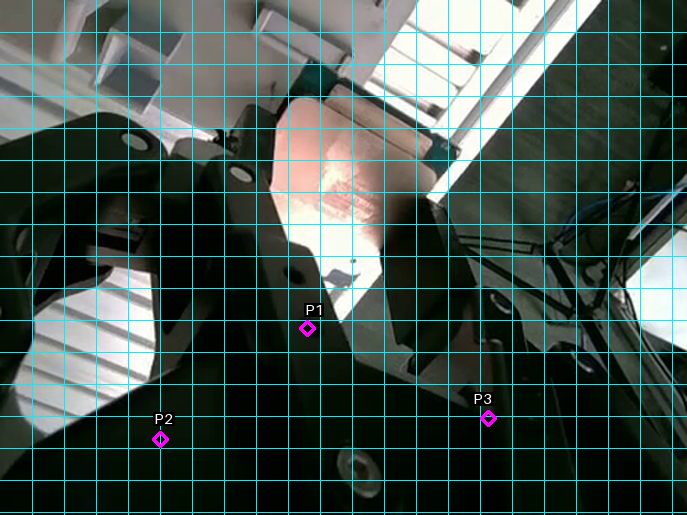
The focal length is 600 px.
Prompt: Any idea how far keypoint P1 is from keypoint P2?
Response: My estimate is 25 millimeters.

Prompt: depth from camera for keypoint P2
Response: Keypoint P2 sits about 63 millimeters away.

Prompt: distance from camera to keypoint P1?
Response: It's about 82 millimeters away.

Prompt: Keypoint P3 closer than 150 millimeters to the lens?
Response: yes

